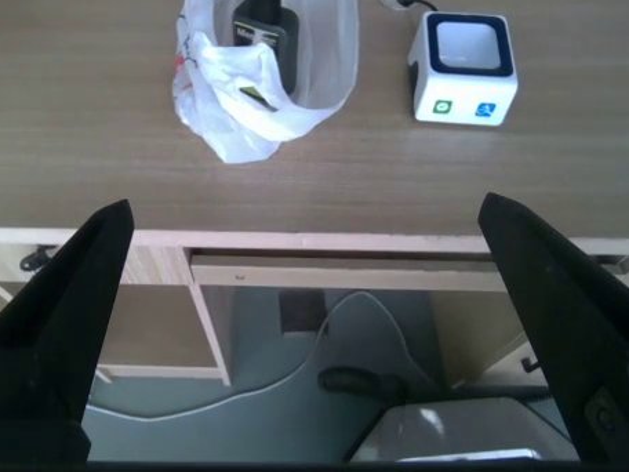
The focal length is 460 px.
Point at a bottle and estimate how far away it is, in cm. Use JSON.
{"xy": [266, 22], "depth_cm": 43.4}
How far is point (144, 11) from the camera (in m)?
0.616
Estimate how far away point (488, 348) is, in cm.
83.0
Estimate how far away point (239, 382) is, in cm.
102.7
